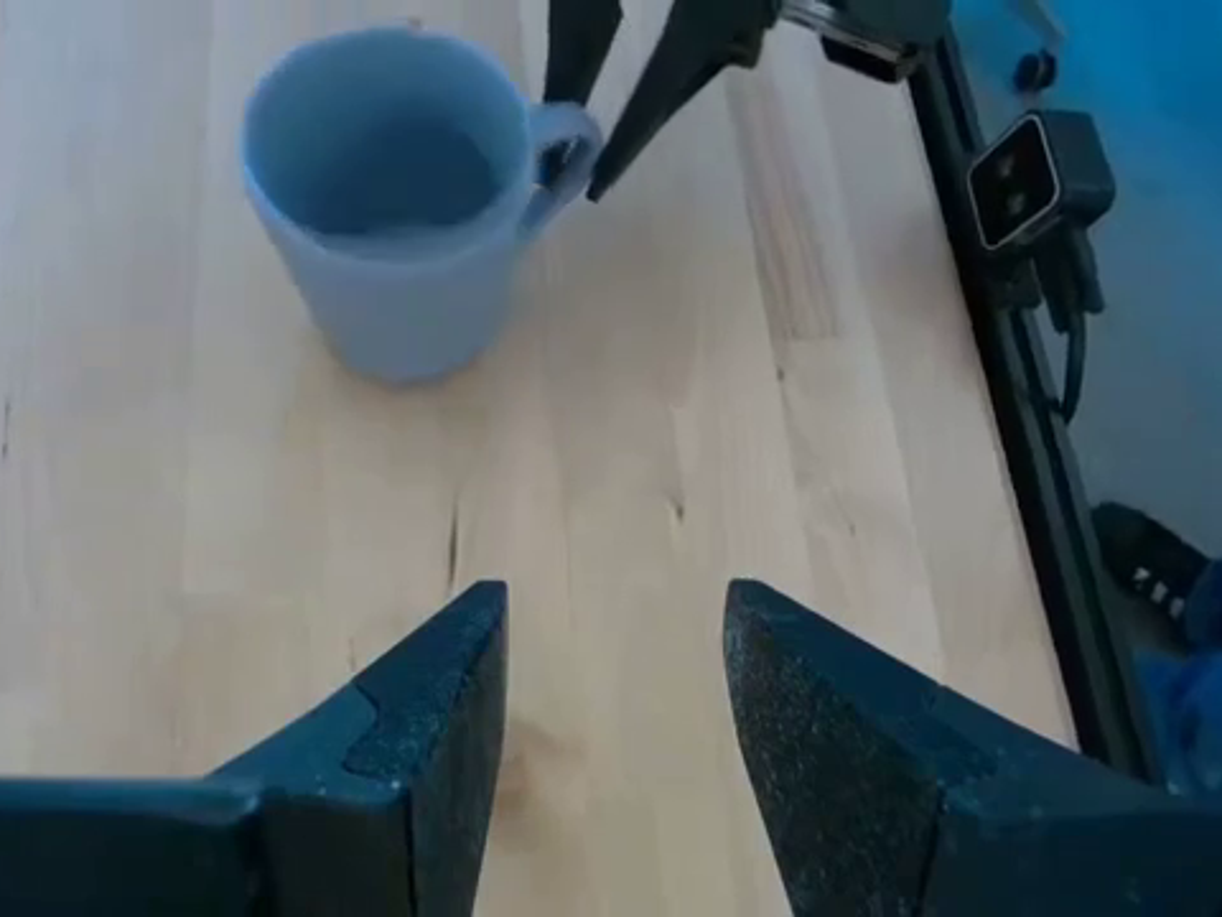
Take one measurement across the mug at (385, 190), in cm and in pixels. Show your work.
Real span ≈ 9.1 cm
Opposite edges: (249, 110), (512, 265)
Span in the image = √((512 - 249)² + (265 - 110)²) = 305 px
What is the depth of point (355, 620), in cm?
29.7
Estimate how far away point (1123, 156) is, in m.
1.562
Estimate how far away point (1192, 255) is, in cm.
150.2
